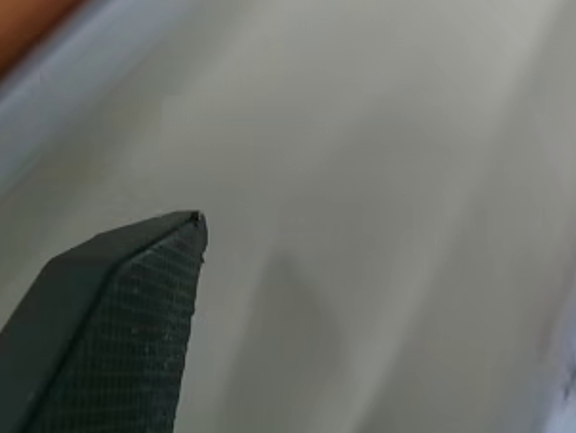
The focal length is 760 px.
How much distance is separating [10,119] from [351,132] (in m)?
0.063

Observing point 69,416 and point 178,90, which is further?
point 178,90

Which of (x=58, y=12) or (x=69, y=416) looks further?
(x=58, y=12)

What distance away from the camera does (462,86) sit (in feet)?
0.525

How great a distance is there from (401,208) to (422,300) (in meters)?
0.019

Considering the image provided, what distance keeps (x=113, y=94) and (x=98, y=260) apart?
75 millimetres

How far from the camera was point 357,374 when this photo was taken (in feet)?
0.442

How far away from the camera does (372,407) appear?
13.3 centimetres

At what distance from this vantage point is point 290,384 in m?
0.133

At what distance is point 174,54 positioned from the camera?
152mm

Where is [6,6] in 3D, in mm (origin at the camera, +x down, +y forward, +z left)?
(-34, 129, 45)

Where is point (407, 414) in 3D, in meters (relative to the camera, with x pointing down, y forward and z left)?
(0.035, 0.133, -0.021)

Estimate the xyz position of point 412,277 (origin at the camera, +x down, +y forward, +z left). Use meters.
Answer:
(0.012, 0.143, -0.024)

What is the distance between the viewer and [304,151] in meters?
0.150

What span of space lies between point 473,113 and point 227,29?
0.179 feet

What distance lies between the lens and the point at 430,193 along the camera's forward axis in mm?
149

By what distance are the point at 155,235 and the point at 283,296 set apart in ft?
0.171

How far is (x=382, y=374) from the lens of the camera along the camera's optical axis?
0.135 m

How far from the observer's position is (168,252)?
9.2 cm

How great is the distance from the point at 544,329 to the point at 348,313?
0.038 meters
